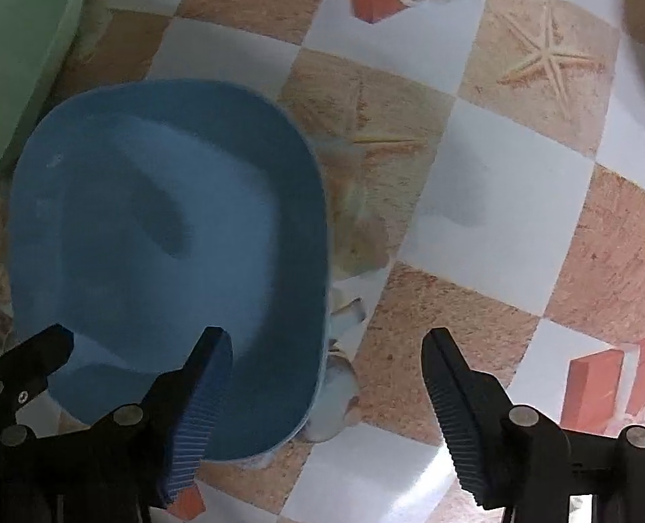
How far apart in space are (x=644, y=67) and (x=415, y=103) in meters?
0.109

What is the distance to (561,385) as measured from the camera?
141 millimetres

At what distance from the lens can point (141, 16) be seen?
0.487ft

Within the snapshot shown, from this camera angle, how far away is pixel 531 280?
0.139 metres

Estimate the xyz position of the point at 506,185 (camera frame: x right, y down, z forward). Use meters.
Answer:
(0.067, -0.027, 0.137)

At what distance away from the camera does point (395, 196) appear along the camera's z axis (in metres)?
0.143

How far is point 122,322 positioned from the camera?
162 mm

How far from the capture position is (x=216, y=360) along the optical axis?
0.342 feet

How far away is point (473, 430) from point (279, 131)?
10.3 centimetres

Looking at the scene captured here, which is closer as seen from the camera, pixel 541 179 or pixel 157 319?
pixel 541 179

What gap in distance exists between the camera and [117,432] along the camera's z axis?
0.072 meters

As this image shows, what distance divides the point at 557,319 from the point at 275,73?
144 mm

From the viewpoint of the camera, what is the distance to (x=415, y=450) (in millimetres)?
152

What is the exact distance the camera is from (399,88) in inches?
5.45

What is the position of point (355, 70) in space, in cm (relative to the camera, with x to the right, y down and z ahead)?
(1.2, -7.0, 14.0)

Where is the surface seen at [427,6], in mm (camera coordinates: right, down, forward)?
(41, -97, 133)

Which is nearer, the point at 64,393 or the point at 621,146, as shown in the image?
the point at 621,146

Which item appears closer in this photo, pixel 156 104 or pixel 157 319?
pixel 156 104

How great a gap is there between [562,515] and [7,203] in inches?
9.68

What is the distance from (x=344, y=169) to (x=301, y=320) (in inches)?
2.18

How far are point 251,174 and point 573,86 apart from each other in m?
0.131
